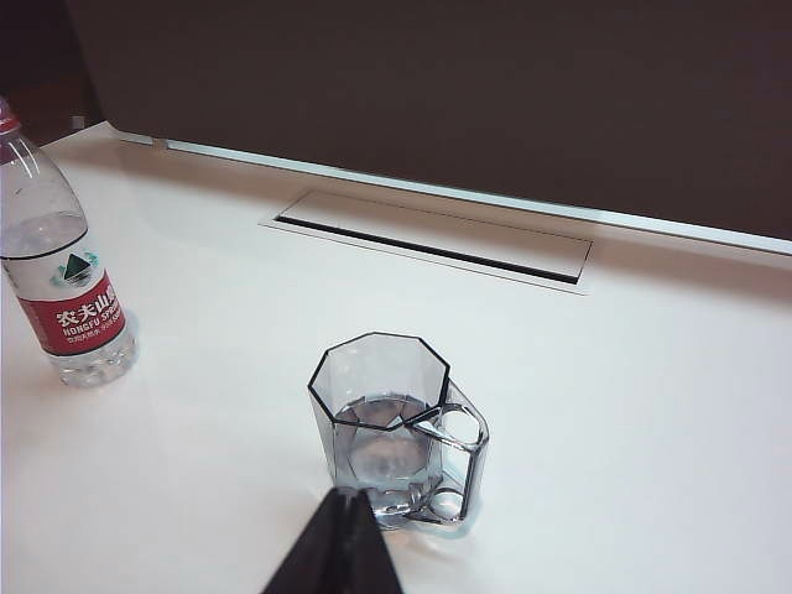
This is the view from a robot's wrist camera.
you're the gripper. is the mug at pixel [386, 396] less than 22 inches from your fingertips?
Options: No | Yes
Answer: Yes
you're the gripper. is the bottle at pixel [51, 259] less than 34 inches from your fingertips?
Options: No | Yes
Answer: Yes
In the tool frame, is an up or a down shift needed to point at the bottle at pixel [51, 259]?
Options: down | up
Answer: down
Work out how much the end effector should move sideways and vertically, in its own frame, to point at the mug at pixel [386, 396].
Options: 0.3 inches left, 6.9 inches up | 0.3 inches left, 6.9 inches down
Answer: 0.3 inches left, 6.9 inches down
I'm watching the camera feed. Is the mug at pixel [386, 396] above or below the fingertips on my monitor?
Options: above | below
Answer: above
